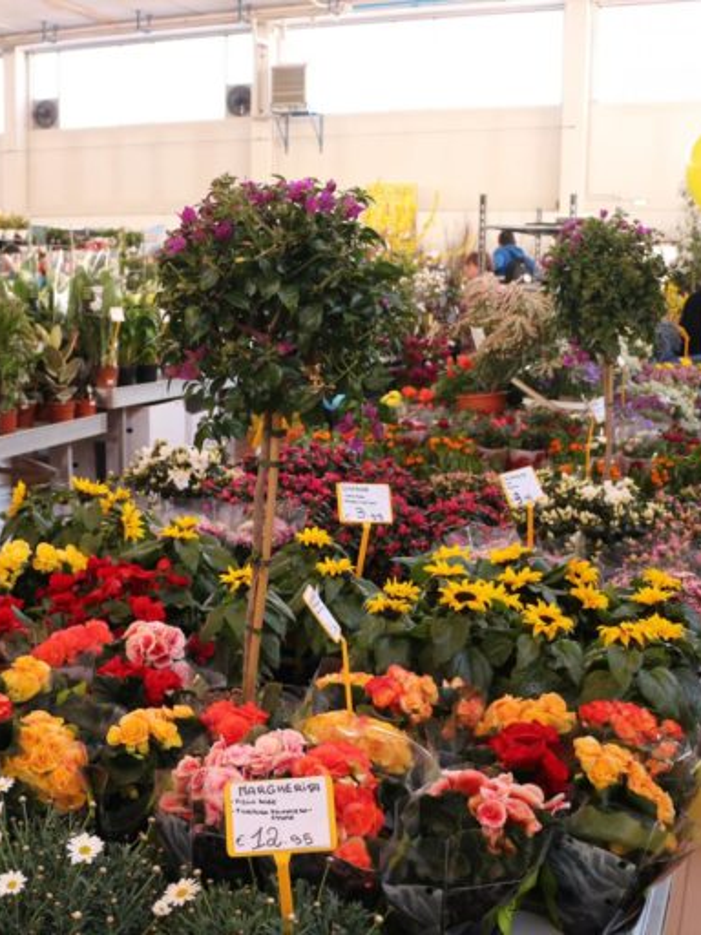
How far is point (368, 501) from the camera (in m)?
2.480
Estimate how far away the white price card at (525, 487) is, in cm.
297.7
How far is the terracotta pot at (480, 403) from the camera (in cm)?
528.9
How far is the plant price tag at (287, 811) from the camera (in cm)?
130.2
